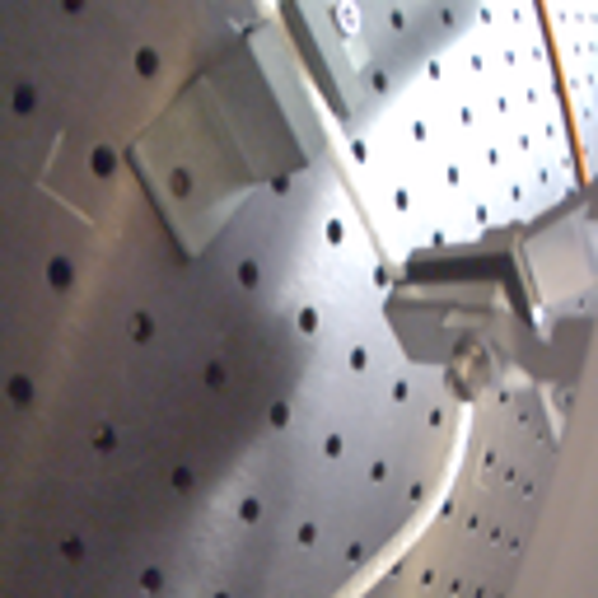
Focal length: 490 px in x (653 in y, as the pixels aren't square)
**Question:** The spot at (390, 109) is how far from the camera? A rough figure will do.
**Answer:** 0.18 m

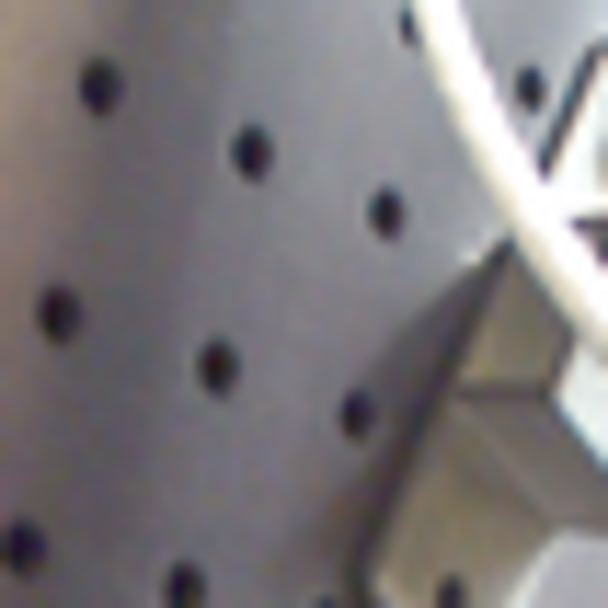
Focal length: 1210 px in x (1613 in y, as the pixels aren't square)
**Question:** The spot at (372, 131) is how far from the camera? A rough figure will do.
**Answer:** 0.19 m

